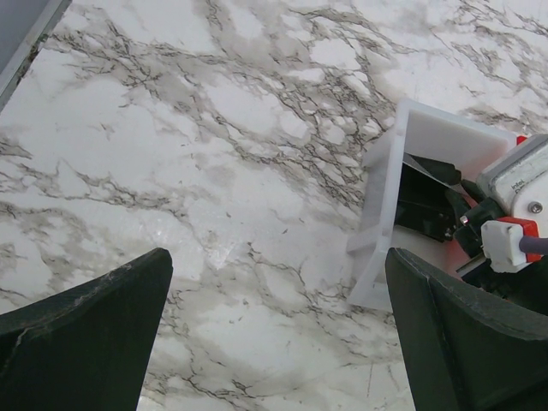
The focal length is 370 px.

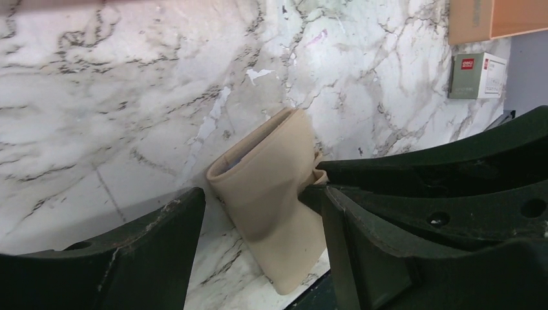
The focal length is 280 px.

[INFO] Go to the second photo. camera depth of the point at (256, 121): 7 inches
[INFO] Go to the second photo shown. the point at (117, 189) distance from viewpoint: 5 inches
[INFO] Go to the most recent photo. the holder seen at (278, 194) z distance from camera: 7 inches
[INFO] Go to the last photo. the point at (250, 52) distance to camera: 6 inches
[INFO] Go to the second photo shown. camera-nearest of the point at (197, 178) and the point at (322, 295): The point at (197, 178)
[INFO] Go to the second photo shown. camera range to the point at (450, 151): 6 inches
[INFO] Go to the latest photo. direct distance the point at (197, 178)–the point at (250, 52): 3 inches
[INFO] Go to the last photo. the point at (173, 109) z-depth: 5 inches
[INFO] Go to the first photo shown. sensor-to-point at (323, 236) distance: 14 inches
